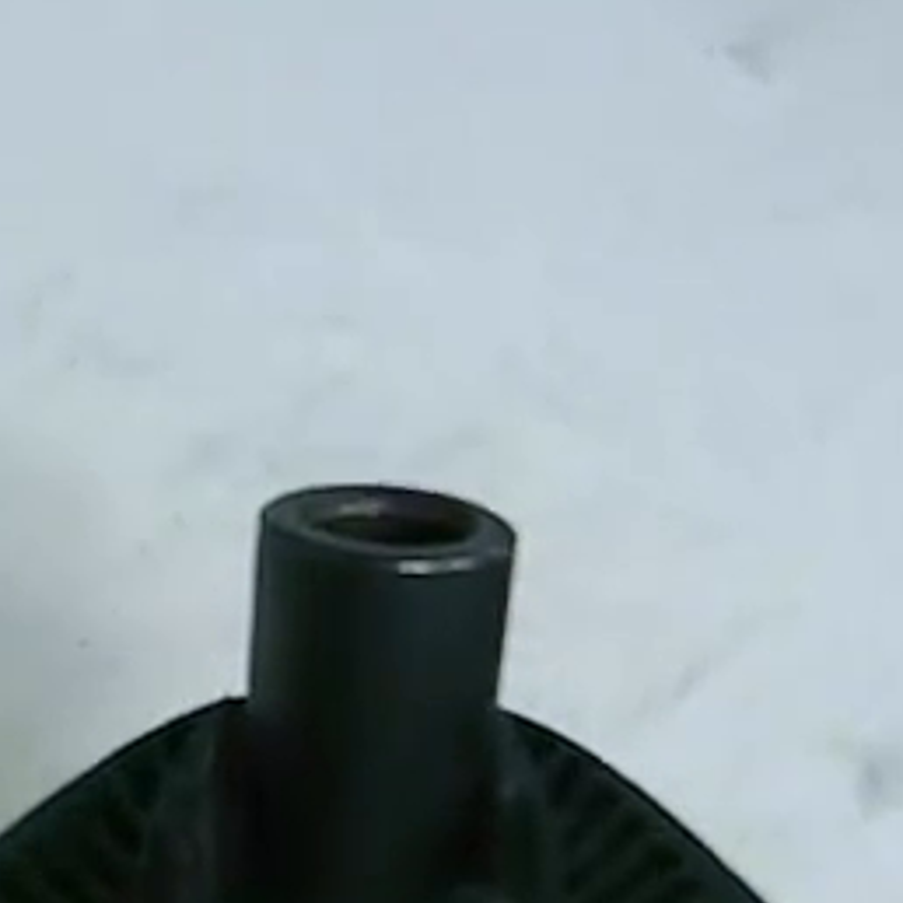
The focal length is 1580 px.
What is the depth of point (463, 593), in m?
0.12
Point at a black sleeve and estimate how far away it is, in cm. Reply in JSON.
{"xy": [372, 733], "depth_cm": 11.9}
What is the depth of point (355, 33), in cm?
34.7
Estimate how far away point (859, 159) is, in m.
0.36
